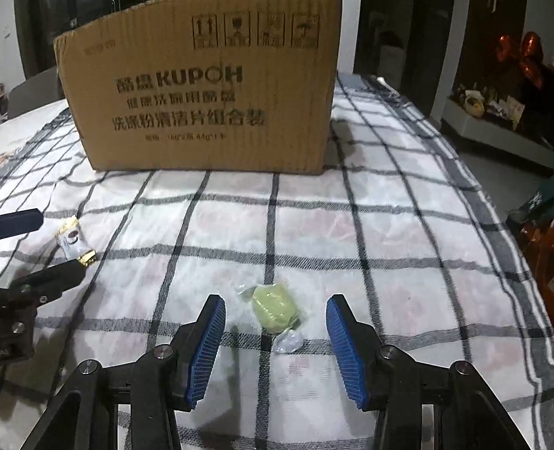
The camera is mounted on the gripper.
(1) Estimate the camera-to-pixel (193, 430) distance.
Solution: approx. 0.09 meters
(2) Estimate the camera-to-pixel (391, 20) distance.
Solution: approx. 2.34 meters
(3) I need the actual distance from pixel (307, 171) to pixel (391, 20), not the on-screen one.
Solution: approx. 3.54 meters
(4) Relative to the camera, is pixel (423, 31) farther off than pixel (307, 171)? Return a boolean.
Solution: true
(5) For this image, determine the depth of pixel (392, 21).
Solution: approx. 2.35 meters
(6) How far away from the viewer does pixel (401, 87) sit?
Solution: approx. 2.79 meters
